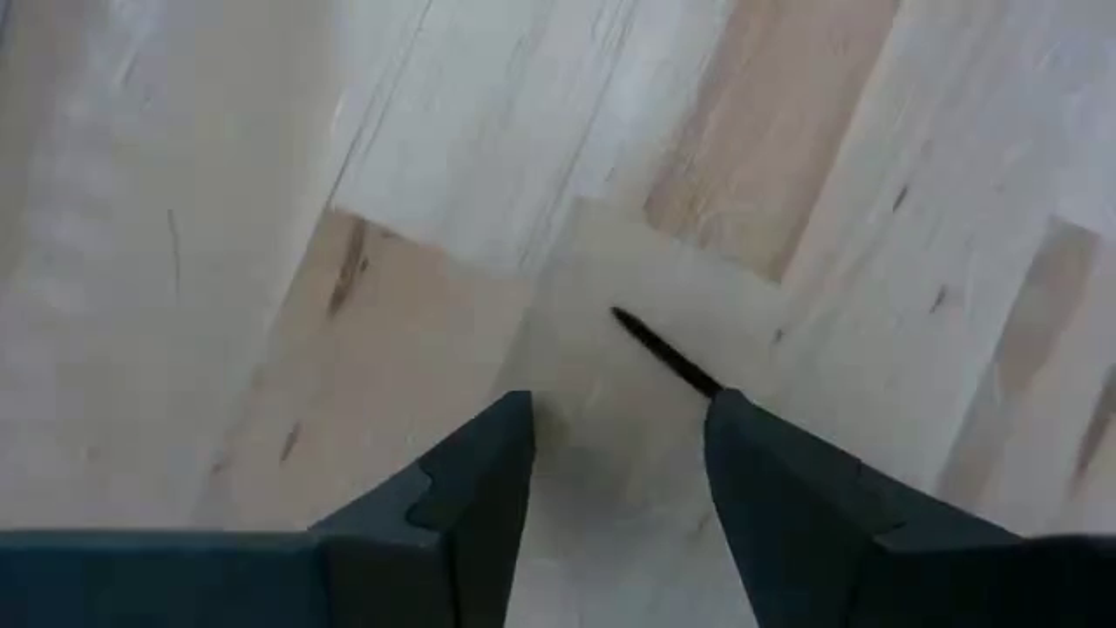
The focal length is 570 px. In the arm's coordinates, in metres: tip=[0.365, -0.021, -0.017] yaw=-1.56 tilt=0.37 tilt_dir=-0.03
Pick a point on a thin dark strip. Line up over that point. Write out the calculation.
Thin dark strip: at (663, 354)
Spot straight below the gripper: (614, 417)
Offset right in the image ≈ 0.008 m
Offset up in the image ≈ 0.012 m
Image right, in the arm's axes = (cos(yaw), sin(yaw)) = (cos(-1.56), sin(-1.56)) = (0.011, -1.000)
Image up, in the arm's axes = (-sin(yaw), cos(yaw)) = (1.000, 0.011)
Move = offset right × image right + offset up × image up = 0.008 × (0.011, -1.000) + 0.012 × (1.000, 0.011) = (0.012, -0.008) m
Goal = tip + move = (0.365, -0.021) + (0.012, -0.008) = (0.377, -0.029) m
Length of the move = √(0.012² + (-0.008)²) = 0.014 m
Lined up already (within 0.02 m)? 0.014 < 0.02, so yes
